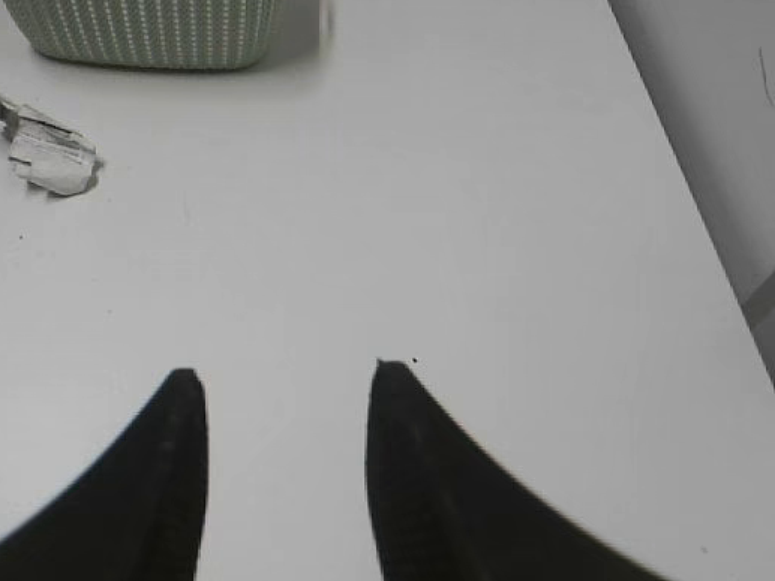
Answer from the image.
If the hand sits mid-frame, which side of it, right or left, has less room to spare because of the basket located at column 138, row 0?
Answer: Left.
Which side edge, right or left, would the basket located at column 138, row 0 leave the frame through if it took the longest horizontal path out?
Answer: Right.
